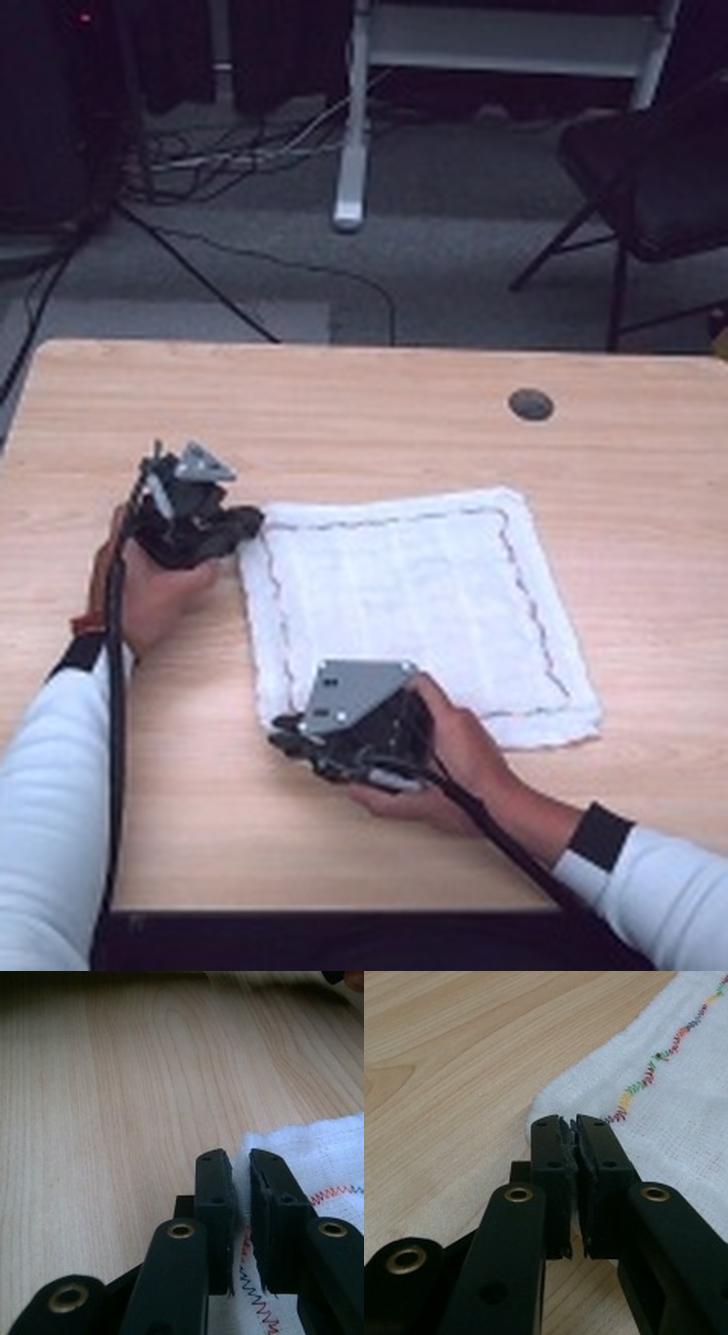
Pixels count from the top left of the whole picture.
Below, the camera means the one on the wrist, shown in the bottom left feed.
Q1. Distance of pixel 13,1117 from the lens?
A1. about 5.8 in

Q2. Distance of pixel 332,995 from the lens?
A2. about 8.2 in

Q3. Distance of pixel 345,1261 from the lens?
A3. about 2.2 in

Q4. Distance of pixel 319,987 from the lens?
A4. about 8.4 in

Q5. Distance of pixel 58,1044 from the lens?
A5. about 6.7 in

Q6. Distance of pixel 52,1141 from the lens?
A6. about 5.6 in

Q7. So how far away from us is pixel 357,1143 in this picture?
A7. about 4.9 in

